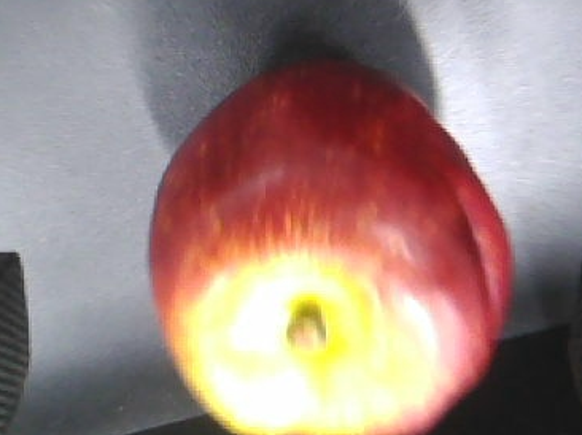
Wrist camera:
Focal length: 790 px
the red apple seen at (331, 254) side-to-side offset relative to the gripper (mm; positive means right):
+5
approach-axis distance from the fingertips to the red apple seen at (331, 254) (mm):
14
